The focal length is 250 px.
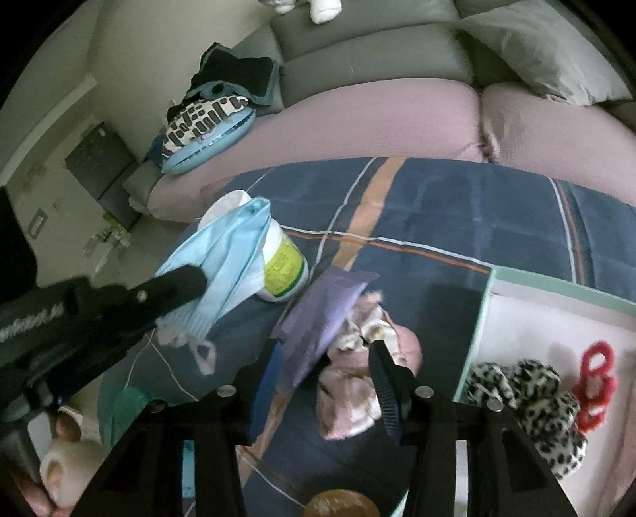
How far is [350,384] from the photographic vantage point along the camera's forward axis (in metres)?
0.13

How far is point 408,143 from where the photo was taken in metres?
0.30

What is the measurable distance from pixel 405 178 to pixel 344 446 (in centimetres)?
25.4

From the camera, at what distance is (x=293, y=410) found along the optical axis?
6.15 inches

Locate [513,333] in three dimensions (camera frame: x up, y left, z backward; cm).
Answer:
(-3.4, -12.3, -11.9)

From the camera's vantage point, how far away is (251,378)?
0.272 feet

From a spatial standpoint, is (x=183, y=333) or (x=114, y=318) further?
(x=183, y=333)

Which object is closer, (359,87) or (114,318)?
(114,318)

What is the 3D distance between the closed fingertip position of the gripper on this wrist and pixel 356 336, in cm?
2.9

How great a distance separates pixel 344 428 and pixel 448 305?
10.4cm

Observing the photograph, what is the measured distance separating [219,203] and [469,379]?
0.21 metres

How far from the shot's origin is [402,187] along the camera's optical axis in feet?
0.76

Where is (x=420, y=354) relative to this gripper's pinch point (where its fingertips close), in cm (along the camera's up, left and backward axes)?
(-0.9, -6.0, -0.9)

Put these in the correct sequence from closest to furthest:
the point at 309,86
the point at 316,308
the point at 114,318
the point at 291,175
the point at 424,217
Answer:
1. the point at 114,318
2. the point at 316,308
3. the point at 424,217
4. the point at 291,175
5. the point at 309,86

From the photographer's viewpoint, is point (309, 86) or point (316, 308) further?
point (309, 86)

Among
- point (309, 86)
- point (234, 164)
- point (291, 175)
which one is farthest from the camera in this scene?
point (309, 86)

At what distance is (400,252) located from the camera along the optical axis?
19.0 cm

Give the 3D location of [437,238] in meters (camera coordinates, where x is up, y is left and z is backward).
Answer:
(0.035, -0.094, -0.182)

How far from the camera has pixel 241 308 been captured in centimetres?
23.1

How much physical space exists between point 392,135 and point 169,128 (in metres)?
0.91

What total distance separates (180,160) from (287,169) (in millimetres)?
629

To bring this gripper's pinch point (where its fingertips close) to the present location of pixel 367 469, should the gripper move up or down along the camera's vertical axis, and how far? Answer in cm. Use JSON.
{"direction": "down", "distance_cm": 7.9}

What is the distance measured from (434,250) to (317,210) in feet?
0.46

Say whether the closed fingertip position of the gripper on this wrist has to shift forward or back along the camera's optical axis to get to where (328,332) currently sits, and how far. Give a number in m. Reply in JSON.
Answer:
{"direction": "forward", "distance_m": 0.019}

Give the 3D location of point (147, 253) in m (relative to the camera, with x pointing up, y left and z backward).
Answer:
(0.273, 1.760, -2.000)

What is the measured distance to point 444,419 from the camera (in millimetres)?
60

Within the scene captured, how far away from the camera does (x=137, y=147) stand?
208.7 cm
